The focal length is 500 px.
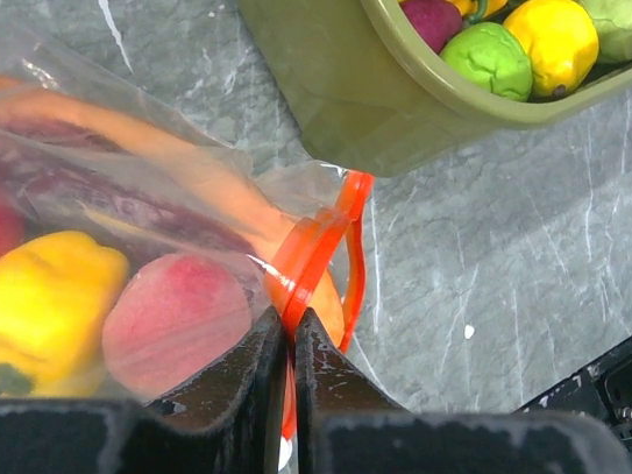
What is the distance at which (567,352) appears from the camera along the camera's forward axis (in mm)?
421

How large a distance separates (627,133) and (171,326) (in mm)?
483

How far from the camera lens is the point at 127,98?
13.02 inches

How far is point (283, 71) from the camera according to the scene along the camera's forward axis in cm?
32.9

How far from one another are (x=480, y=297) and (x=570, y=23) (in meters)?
0.207

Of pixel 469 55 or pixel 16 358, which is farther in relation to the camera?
pixel 469 55

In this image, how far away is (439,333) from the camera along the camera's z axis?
1.247 feet

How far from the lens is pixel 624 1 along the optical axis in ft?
1.237

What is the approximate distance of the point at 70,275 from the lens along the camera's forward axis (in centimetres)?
23.8

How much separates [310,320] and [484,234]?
321 millimetres

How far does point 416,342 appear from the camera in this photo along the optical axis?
372mm

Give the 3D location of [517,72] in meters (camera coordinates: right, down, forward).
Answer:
(0.133, -0.108, 0.336)

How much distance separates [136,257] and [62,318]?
0.181ft

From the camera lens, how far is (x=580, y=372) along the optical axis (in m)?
0.421

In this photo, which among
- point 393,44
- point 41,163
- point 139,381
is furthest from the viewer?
point 41,163

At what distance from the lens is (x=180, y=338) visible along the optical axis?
0.235 m

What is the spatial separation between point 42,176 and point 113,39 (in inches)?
4.55

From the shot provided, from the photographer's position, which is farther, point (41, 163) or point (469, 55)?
point (469, 55)

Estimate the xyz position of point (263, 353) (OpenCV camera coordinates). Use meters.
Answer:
(-0.011, 0.024, 0.102)

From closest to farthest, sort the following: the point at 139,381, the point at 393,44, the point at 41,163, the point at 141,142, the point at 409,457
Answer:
the point at 409,457
the point at 393,44
the point at 139,381
the point at 41,163
the point at 141,142

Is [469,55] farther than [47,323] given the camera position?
Yes

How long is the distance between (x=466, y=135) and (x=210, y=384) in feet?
0.716

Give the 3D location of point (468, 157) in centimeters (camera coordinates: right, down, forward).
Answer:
(12.7, -6.6, 42.2)
